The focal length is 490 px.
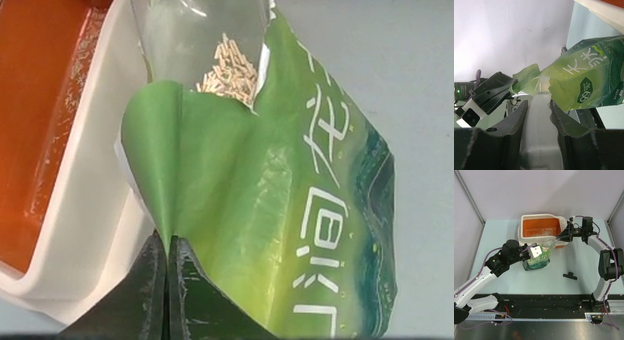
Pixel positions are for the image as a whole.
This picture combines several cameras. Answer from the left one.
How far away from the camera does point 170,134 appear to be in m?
0.151

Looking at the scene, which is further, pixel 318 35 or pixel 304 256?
pixel 318 35

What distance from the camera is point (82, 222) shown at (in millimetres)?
342

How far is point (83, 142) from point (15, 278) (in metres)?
0.113

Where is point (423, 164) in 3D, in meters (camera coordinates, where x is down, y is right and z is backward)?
(-0.004, 0.147, -0.384)

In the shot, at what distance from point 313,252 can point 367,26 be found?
0.284 metres

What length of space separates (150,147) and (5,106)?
1.469 ft

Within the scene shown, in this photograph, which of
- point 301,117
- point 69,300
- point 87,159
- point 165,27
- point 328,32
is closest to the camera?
point 165,27

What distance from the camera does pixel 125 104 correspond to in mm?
352

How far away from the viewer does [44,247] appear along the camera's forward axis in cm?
32.2

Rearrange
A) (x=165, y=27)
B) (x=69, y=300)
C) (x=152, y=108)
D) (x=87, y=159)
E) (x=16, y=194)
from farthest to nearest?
(x=16, y=194), (x=69, y=300), (x=87, y=159), (x=165, y=27), (x=152, y=108)

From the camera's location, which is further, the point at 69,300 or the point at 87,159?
the point at 69,300

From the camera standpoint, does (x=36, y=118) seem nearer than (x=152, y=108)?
No

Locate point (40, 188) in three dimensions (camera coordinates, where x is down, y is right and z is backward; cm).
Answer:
(2.3, -22.5, -56.6)

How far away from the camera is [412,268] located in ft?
1.223

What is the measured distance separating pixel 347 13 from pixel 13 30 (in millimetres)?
346

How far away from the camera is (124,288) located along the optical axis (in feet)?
0.321

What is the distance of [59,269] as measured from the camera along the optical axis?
33.4 centimetres

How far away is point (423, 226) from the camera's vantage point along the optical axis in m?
0.376

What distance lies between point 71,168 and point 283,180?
7.49 inches

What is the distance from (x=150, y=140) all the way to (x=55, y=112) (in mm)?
468

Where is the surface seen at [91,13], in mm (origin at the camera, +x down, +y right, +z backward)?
(-190, -164, -577)

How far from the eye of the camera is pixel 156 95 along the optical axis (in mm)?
153
